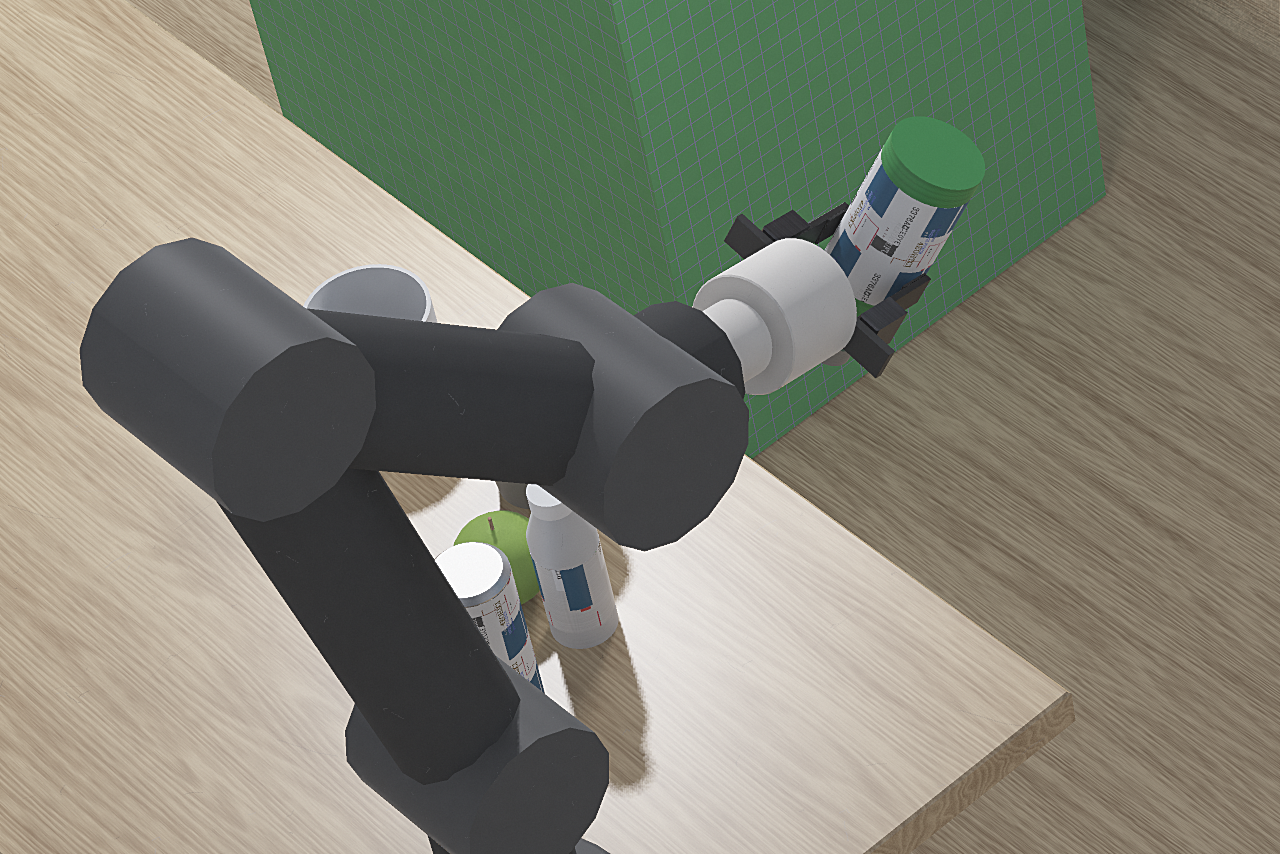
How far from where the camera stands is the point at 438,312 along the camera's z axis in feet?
10.45

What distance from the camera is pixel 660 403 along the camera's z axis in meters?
2.43

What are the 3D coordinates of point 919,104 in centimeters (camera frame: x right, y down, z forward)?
(24.2, -28.0, 403.5)

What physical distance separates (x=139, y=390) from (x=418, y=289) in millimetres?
777

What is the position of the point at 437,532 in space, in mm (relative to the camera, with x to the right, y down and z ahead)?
(-132, 69, 3040)

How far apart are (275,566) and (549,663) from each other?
532 mm

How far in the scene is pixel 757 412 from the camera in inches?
161.31

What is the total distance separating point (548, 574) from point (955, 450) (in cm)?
124.3

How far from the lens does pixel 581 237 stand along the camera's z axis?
403.4cm

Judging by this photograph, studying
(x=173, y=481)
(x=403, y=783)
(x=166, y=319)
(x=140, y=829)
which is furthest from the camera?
(x=173, y=481)

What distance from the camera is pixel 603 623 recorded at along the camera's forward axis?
9.646 ft

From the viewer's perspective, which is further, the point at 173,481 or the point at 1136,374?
the point at 1136,374

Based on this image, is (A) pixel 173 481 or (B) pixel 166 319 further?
(A) pixel 173 481

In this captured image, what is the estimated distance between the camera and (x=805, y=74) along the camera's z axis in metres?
3.91

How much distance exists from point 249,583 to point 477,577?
0.27 m

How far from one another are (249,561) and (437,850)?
0.42 m

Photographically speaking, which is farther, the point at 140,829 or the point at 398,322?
the point at 140,829

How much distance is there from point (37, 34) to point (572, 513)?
790 mm

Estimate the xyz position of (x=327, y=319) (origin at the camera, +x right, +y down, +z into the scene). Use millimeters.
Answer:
(-159, -55, 2374)

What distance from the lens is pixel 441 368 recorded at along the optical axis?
239.5 centimetres

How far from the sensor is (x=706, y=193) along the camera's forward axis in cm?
390.3

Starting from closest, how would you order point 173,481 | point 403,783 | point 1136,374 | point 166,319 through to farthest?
point 166,319
point 403,783
point 173,481
point 1136,374

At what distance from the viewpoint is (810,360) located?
2589 millimetres
